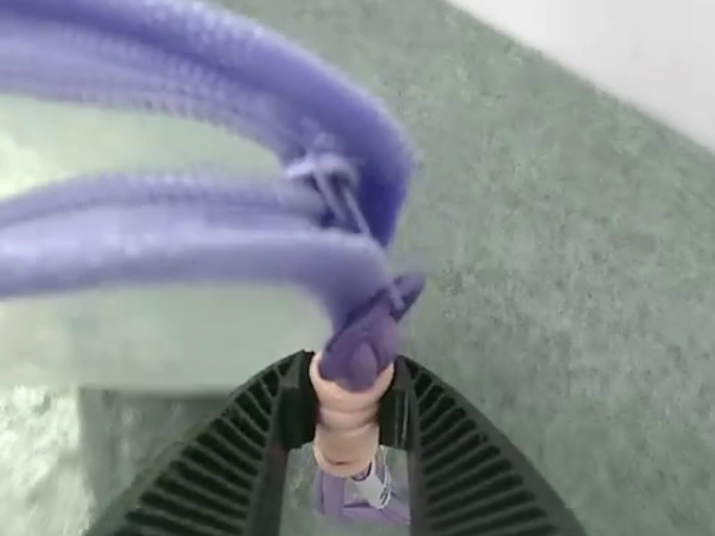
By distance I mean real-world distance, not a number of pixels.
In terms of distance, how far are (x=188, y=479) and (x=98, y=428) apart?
0.169 m

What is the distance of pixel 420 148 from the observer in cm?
32.5

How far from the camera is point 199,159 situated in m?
0.310

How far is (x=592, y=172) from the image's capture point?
32.8cm

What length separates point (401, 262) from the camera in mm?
289

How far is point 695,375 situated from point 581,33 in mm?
205

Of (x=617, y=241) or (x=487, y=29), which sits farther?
(x=487, y=29)

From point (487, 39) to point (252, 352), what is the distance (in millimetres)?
252

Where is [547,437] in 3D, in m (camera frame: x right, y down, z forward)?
(0.081, 0.073, 0.252)

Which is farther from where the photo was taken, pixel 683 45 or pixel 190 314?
pixel 683 45

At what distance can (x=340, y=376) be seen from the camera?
119 millimetres

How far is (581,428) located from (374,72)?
0.225 meters

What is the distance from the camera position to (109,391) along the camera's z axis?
0.248 m

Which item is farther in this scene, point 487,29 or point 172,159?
point 487,29

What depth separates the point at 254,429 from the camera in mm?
106

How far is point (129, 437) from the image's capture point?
24.0 centimetres

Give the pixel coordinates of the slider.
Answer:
[331,180]

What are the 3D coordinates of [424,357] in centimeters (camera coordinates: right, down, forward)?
(3.0, 4.0, 26.5)
